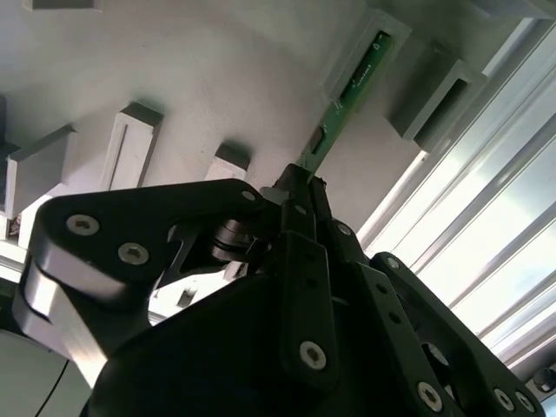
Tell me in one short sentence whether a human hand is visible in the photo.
No, there is no human hand in view.
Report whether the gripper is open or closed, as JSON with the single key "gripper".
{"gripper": "closed"}
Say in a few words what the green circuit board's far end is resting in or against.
a grey slotted block
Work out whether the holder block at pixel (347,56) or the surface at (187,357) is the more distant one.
The holder block at pixel (347,56)
